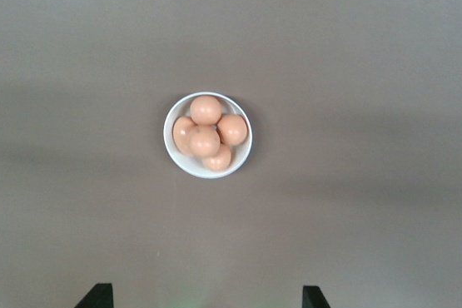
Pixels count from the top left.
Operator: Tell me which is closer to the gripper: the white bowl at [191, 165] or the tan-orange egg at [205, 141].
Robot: tan-orange egg
